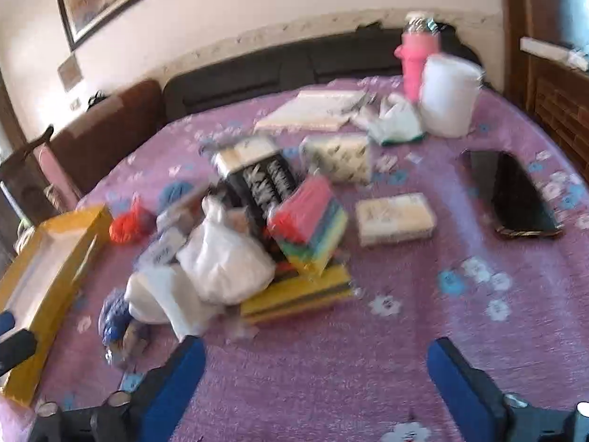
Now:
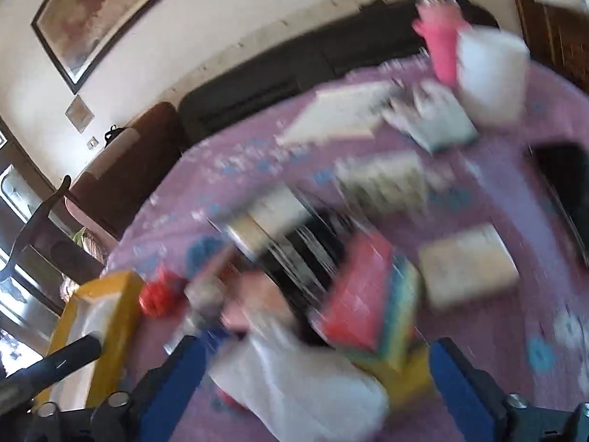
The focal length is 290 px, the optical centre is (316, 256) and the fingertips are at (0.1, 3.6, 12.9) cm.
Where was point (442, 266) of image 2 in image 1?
[372, 212]
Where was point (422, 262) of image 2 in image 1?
[357, 210]
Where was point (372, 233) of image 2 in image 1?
[321, 177]
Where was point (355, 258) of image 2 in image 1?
[305, 186]
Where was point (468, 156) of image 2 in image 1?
[412, 149]
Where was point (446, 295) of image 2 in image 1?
[373, 230]
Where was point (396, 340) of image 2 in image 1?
[323, 248]
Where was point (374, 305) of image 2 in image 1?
[312, 215]
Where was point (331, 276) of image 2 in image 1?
[284, 198]
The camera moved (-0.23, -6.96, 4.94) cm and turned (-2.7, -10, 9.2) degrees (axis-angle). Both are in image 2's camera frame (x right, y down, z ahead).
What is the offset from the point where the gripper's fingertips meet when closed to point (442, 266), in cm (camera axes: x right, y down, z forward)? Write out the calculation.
In image 1: (372, 212)
Lens distortion: small
Corrected for the turn = (372, 212) rotated by (2.7, 10, -9.2) degrees = (418, 182)
Shift in y = 182 - 266 = -84 px
Pixels from centre = 182 - 256 = -74 px
Depth = (focal length × move down - pixels from centre × move ahead) / shift = (290 × (-6.96) - (-74) × 4.94) / (-84) = (-2018.4 - (-365.56)) / (-84) = -1652.84 / (-84) = 19.7 cm
Right of the camera ≈ 9.1 cm
Down from the camera ≈ 0.7 cm
From the fingertips = (right, down, depth) - fingertips = (9.1, 0.7, 19.7) - (0.1, 3.6, 12.9) = (9.0, -2.9, 6.8) cm
Between the fingers? no
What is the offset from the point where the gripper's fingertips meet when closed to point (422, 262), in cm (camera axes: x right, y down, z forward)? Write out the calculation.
In image 1: (357, 210)
Lens distortion: small
Corrected for the turn = (357, 210) rotated by (2.7, 10, -9.2) degrees = (401, 183)
Shift in y = 183 - 262 = -79 px
Pixels from centre = 183 - 256 = -73 px
Depth = (focal length × move down - pixels from centre × move ahead) / shift = (290 × (-6.96) - (-73) × 4.94) / (-79) = (-2018.4 - (-360.62)) / (-79) = -1657.78 / (-79) = 21.0 cm
Right of the camera ≈ 8.1 cm
Down from the camera ≈ 0.4 cm
From the fingertips = (right, down, depth) - fingertips = (8.1, 0.4, 21.0) - (0.1, 3.6, 12.9) = (8.0, -3.2, 8.1) cm
Between the fingers? no
